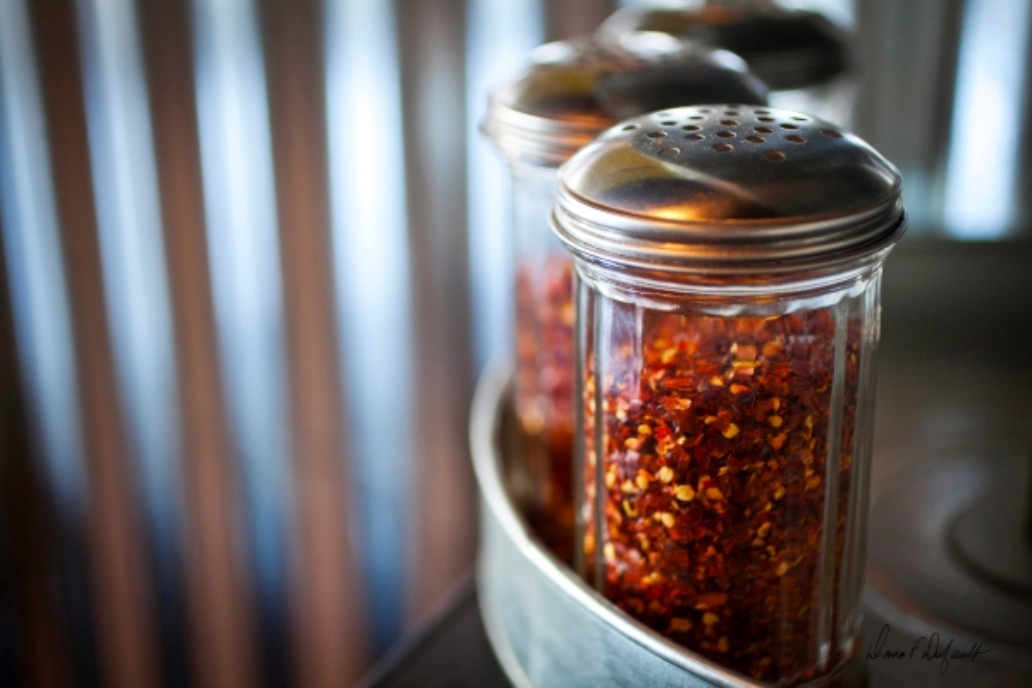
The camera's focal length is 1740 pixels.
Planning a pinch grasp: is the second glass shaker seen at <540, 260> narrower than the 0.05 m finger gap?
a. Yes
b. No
b. No
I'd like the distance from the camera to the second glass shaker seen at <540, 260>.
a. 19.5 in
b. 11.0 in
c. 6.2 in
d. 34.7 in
a. 19.5 in
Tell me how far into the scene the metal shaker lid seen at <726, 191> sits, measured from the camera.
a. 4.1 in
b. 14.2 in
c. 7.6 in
b. 14.2 in
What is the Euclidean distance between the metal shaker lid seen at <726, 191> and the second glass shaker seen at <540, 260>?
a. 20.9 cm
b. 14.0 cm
b. 14.0 cm
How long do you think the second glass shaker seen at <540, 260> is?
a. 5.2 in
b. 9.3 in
a. 5.2 in
